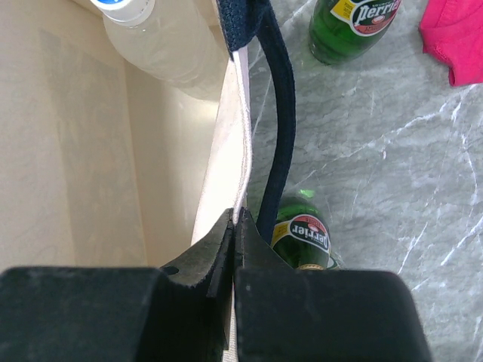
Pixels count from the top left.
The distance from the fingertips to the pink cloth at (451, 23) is 13 in.
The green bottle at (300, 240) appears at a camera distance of 9 in.
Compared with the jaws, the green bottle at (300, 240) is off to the right.
